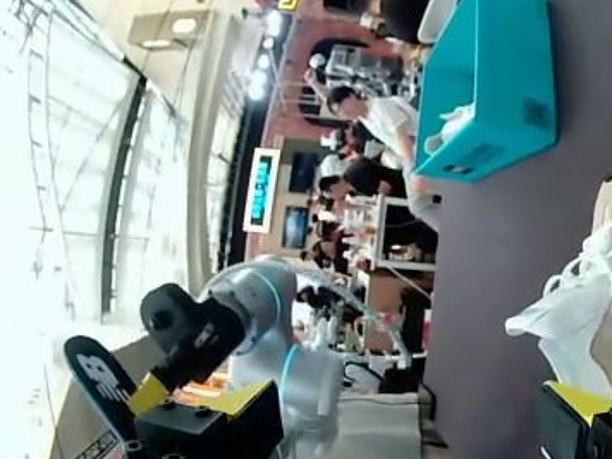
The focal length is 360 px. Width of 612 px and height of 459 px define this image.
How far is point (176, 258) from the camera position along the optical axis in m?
6.81

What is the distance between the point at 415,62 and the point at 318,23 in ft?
9.40

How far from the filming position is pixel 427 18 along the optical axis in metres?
1.61

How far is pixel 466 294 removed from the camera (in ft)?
2.42

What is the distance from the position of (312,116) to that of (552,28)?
699.0cm

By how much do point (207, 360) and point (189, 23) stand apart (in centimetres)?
721.8

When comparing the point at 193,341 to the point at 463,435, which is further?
the point at 463,435

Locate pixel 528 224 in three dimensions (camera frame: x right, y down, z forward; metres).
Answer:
(0.351, -0.013, 0.498)

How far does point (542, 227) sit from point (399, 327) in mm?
2283

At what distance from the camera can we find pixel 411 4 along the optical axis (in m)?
1.57

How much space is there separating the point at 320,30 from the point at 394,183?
16.185ft

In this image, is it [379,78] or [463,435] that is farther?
[379,78]

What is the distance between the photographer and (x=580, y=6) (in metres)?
0.35

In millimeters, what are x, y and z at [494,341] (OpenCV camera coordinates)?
(337, 206, 573)

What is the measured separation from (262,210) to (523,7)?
733.4 cm

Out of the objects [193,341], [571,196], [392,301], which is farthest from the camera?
[392,301]

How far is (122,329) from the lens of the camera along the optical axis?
5.64 meters

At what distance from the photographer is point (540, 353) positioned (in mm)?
414

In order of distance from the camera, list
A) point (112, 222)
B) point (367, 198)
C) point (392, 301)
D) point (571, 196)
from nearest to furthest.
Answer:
point (571, 196) < point (392, 301) < point (367, 198) < point (112, 222)

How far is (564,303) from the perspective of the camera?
21.3 cm

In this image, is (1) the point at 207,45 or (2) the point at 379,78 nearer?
(2) the point at 379,78

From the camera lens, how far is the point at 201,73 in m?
6.29

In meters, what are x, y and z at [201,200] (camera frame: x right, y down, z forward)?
(-2.030, -0.569, 6.790)
